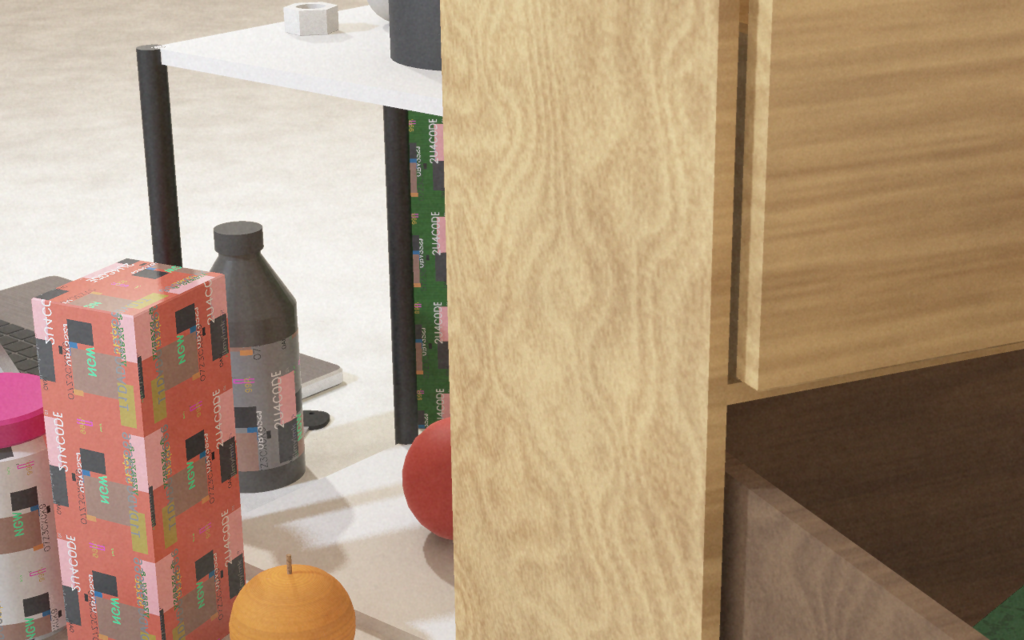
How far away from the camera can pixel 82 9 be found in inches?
110.82

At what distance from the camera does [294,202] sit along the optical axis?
1.733 metres

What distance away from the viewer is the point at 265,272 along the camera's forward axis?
3.540 feet

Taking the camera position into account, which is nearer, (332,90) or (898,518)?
(898,518)

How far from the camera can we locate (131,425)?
0.847 metres

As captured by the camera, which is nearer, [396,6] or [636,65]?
[636,65]

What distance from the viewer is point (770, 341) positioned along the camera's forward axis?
507mm

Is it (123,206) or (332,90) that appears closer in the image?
(332,90)

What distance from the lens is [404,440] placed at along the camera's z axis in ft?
3.772

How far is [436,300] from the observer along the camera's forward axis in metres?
1.164

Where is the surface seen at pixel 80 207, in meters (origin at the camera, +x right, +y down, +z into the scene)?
(-0.421, -0.110, 1.722)

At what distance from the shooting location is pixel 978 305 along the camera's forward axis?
0.535 metres

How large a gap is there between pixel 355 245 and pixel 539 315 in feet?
3.231

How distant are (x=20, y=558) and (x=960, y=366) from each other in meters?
0.504

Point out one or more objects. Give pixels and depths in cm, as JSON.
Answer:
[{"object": "nut", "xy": [311, 18], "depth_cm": 95.4}, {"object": "bottle", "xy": [262, 361], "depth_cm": 107.6}]

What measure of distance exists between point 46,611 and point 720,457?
20.21 inches

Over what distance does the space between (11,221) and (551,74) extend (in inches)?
47.23

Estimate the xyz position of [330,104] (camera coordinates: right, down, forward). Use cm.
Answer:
(-22.0, -26.2, 214.3)
